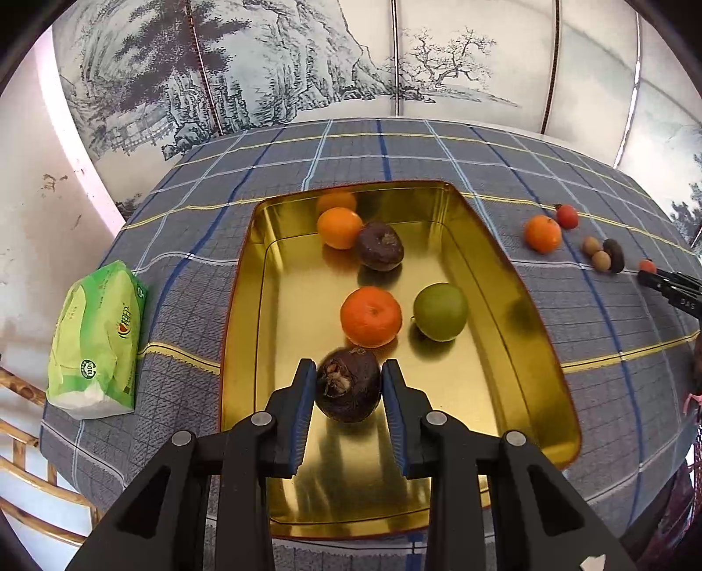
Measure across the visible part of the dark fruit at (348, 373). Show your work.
Physical span ≈ 3.4 cm
Opposite edges: (348, 348), (348, 422)
Span in the image = 422 − 348 = 74 px
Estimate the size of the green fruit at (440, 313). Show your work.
Physical span ≈ 3.7 cm
Opposite edges: (440, 283), (440, 341)
Span in the image = 341 − 283 = 58 px
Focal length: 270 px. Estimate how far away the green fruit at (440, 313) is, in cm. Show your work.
Depth = focal length × physical span ÷ span in the image = 270 × 3.7 ÷ 58 = 17.2 cm
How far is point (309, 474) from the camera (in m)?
0.133
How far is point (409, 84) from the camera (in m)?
0.543
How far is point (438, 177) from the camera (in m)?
0.317
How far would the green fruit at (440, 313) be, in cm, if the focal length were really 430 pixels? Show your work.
Depth = focal length × physical span ÷ span in the image = 430 × 3.7 ÷ 58 = 27.4 cm
